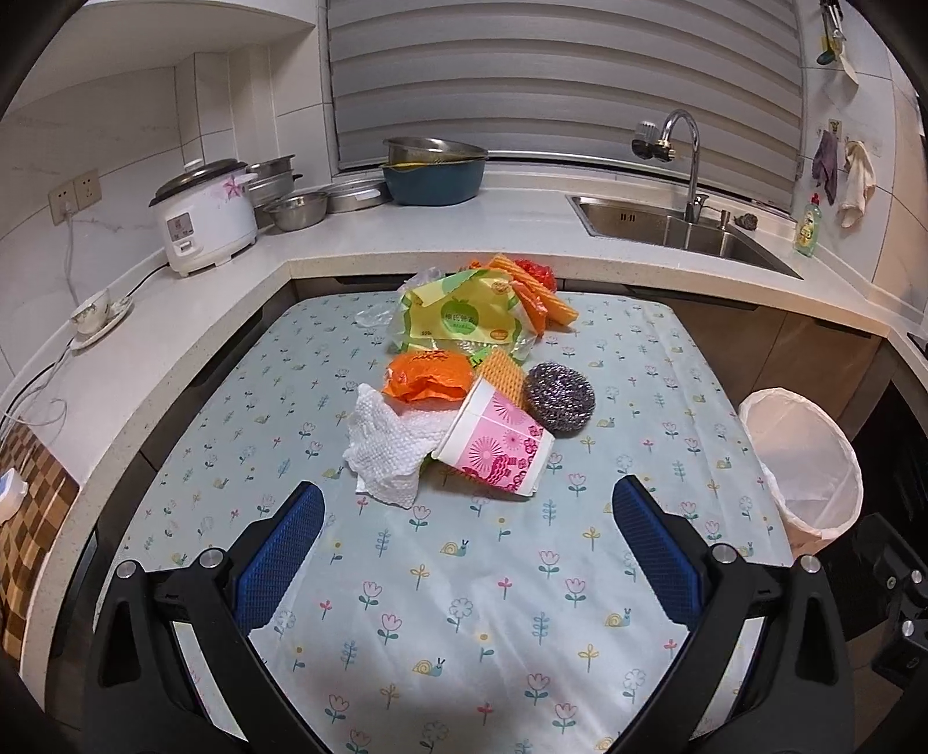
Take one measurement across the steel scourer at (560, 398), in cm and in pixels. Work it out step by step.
True size ≈ 7.3 cm
Endpoints: (528, 372), (588, 421)
Apparent size = sqrt((588 - 528)^2 + (421 - 372)^2) = 77 px
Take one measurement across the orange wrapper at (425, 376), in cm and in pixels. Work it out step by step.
True size ≈ 7.3 cm
Endpoints: (387, 377), (473, 375)
Apparent size = sqrt((473 - 387)^2 + (377 - 375)^2) = 86 px
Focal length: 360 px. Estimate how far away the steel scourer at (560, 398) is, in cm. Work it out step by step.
Depth = focal length * true size / apparent size = 360 * 7.3 / 77 = 34.1 cm
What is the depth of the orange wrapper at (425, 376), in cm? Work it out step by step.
Depth = focal length * true size / apparent size = 360 * 7.3 / 86 = 30.6 cm
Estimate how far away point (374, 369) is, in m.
0.430
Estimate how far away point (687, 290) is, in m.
0.516
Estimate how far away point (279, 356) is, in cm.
47.1
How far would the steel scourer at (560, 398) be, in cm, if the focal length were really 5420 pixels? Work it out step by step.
Depth = focal length * true size / apparent size = 5420 * 7.3 / 77 = 513.8 cm
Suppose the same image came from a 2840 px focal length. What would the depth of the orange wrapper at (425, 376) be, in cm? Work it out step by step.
Depth = focal length * true size / apparent size = 2840 * 7.3 / 86 = 241.1 cm
